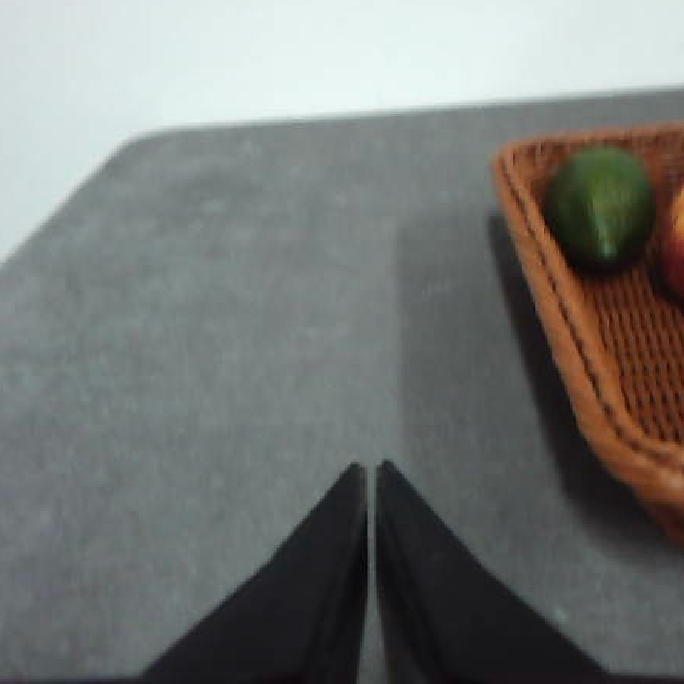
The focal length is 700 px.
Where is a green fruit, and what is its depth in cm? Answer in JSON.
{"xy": [603, 207], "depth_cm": 35.1}
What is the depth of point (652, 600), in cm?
22.6
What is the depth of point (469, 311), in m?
0.379
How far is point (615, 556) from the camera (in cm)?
24.1
